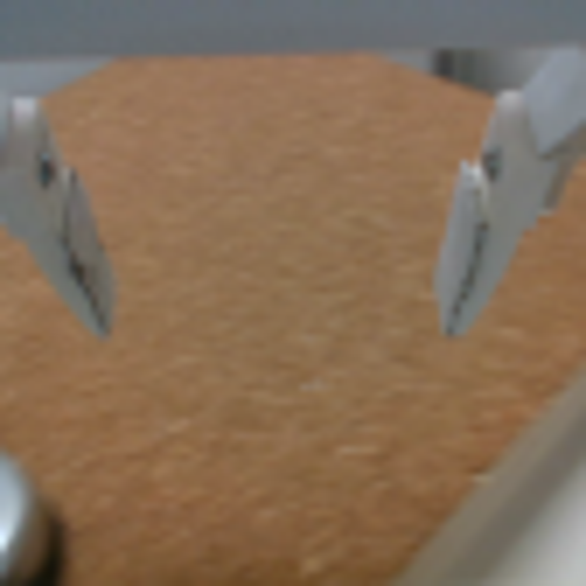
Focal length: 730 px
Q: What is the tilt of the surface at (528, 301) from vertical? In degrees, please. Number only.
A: 90
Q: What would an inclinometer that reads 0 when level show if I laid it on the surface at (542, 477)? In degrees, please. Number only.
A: 4
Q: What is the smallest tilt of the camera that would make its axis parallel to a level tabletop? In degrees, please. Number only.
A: 45
